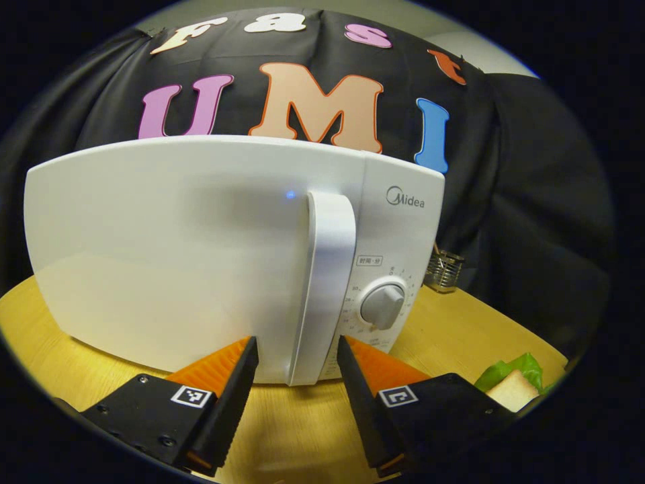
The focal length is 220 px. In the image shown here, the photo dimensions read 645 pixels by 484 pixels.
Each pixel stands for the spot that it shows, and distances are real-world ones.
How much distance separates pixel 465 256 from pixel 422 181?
84.8 centimetres

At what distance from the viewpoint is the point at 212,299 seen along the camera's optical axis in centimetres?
12.0

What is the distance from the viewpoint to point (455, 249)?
73.9 centimetres

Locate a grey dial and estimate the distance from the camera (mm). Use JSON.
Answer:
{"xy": [382, 306], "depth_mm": 146}

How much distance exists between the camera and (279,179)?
0.109 metres

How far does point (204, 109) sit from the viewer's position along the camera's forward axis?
0.380 meters

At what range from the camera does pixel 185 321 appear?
12.0cm

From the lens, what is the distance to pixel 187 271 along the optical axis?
0.111 meters

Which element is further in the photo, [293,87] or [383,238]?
[293,87]

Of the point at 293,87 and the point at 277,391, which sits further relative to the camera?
the point at 293,87

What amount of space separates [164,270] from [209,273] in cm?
3.2

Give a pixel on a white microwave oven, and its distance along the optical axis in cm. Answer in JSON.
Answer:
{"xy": [168, 255], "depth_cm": 10.5}

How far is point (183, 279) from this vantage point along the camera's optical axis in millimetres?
111

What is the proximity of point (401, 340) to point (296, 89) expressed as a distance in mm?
642

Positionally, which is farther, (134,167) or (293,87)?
(293,87)

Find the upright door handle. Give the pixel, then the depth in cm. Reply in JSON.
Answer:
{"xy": [326, 282], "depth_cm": 10.7}

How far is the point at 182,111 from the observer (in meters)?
0.368

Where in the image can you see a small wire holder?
[445, 270]

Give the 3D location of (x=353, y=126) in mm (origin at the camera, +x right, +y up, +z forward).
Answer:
(91, 338, 482)

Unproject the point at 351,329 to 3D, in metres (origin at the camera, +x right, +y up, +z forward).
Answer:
(0.024, -0.076, 0.153)

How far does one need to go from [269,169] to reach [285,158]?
0.42 inches

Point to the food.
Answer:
(512, 380)
